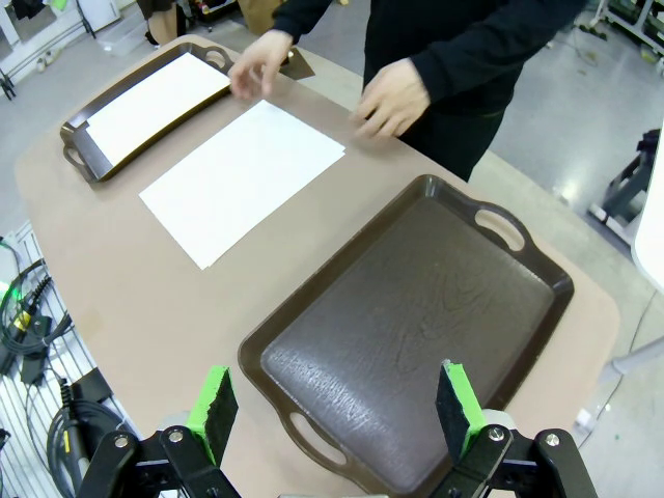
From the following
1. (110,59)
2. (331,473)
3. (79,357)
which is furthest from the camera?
(110,59)

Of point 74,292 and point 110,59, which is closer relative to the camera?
point 74,292

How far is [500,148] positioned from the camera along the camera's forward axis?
1614mm

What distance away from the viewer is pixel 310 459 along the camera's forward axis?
36.8cm

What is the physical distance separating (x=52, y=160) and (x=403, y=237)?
70.4 centimetres

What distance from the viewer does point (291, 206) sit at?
508 millimetres

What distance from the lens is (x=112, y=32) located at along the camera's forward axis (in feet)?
7.584

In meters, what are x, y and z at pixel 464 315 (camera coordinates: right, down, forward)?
(0.171, 0.067, 0.435)

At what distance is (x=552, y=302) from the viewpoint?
0.423 metres

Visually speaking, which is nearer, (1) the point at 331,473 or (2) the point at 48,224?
(1) the point at 331,473

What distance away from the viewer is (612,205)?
127.8cm

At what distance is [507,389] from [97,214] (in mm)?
636

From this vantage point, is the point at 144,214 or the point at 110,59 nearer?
the point at 144,214

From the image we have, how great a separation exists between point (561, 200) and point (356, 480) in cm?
157.4

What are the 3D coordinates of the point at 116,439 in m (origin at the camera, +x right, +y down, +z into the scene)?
(-0.057, 0.049, 0.086)

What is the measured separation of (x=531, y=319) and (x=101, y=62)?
116.59 inches

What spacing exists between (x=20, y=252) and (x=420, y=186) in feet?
2.544

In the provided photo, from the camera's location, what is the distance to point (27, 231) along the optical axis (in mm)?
628

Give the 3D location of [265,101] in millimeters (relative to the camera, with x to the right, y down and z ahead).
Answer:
(-101, -276, 609)

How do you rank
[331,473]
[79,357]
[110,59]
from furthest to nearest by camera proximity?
[110,59] → [79,357] → [331,473]

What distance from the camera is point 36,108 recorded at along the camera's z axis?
2.050m

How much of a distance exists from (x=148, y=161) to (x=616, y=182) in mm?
1765

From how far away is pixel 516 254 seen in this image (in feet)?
1.503
